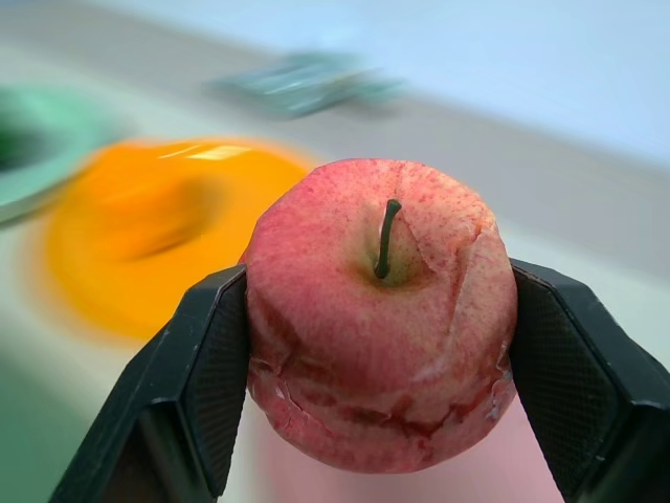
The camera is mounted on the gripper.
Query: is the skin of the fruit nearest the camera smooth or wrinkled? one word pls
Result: Wrinkled
Query: Depth of the point at x=470, y=240 from the viewer?
Result: 8.4 cm
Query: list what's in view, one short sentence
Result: A red apple between two black gripper fingers, with a blurry orange round item, a light green round item with something dark on it, a pale teal crumpled-looking item, and pink and green patches behind it.
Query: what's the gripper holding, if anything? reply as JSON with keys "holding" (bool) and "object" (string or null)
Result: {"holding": true, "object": "red apple"}
Query: In this picture, how far from the camera is the red apple at x=383, y=314?
Result: 7.4 cm
